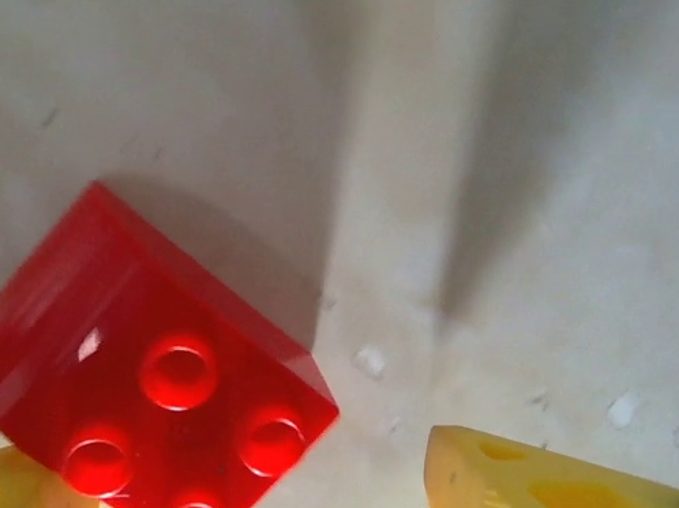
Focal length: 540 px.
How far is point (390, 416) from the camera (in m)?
0.10
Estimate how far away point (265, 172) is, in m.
0.09
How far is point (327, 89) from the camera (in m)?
0.08
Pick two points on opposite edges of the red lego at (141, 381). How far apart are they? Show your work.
Real size ~ 4.8 cm
Edge pixels: (12, 277), (269, 485)
Size in the image = sqrt((269 - 12)**2 + (485 - 277)**2) = 331 px
